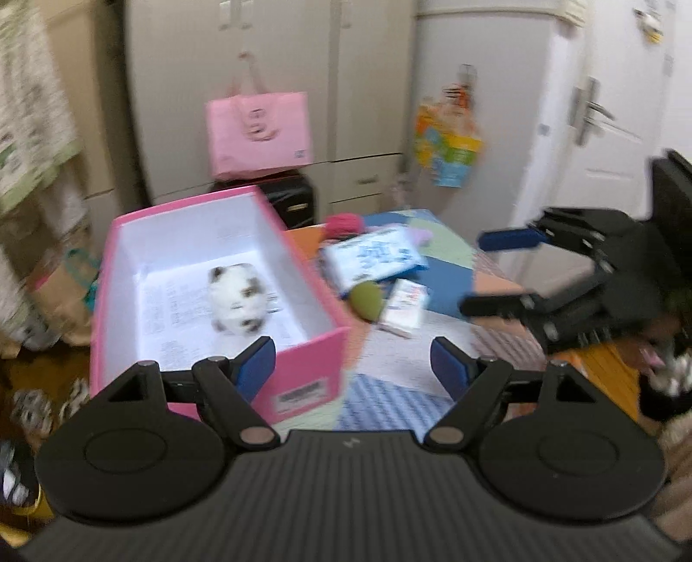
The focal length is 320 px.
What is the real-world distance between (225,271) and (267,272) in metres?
0.115

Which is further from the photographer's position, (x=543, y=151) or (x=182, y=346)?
(x=543, y=151)

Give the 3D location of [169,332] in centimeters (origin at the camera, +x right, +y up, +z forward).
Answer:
(-21.9, -8.0, 34.4)

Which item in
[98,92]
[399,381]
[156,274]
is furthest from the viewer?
[98,92]

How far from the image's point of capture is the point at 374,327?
0.386 metres

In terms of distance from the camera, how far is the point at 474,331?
384mm

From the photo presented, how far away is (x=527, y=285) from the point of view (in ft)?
3.630

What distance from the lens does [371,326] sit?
1.266ft

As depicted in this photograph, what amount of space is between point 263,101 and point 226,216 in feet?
2.185

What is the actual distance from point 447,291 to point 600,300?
30.4cm

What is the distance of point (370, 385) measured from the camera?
0.319 metres

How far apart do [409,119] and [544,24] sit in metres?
0.761

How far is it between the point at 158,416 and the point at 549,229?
26.5 cm

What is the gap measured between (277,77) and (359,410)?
1045 millimetres

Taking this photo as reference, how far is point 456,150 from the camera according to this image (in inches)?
36.52

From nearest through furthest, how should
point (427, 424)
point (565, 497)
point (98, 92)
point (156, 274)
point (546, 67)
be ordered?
point (565, 497), point (427, 424), point (156, 274), point (546, 67), point (98, 92)

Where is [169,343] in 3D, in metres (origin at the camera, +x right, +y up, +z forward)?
(-0.212, -0.091, 0.331)

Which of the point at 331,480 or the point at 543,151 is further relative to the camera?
the point at 543,151

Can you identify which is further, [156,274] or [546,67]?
[546,67]

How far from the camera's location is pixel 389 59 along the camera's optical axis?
42.14 inches

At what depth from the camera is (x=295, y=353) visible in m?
0.220

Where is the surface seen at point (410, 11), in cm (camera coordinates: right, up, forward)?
(24.2, 101.0, 96.4)

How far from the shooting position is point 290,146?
3.181 feet
